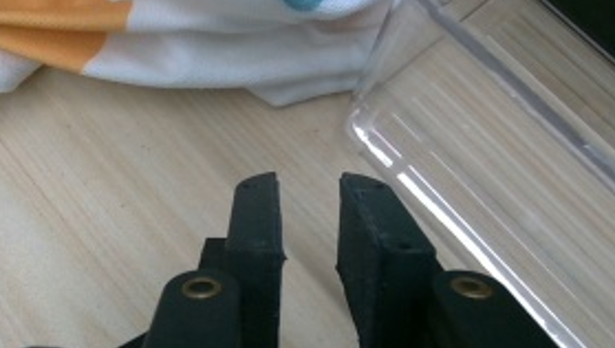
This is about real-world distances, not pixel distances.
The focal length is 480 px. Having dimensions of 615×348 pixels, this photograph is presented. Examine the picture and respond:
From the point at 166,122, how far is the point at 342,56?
0.064 meters

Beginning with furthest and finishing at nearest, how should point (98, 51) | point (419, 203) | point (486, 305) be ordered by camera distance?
point (419, 203) > point (98, 51) > point (486, 305)

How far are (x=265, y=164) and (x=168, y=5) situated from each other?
0.059m

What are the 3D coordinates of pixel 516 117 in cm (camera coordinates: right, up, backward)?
(7.6, 2.1, -18.2)

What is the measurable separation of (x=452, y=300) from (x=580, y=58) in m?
0.162

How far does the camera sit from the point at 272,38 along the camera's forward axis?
5.98 inches

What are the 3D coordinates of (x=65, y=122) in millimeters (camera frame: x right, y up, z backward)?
(-84, 18, -161)

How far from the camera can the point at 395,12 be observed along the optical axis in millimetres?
146

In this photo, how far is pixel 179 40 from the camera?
14.9 cm

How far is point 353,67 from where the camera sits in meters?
0.162

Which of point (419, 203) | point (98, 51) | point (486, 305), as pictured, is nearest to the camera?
point (486, 305)

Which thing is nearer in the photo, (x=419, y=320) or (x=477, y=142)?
(x=419, y=320)

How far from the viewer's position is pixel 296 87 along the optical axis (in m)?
0.167

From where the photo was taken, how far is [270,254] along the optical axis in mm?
74

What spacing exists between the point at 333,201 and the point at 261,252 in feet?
0.299

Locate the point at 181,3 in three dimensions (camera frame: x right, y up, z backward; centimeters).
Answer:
(-3.7, 5.0, -13.7)

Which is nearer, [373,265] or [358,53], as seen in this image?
[373,265]

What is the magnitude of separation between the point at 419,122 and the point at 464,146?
18mm

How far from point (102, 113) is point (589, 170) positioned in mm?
174

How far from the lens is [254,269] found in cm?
7.4

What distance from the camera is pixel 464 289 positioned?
0.074m

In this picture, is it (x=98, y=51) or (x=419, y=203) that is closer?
(x=98, y=51)

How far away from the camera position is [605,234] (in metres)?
0.171
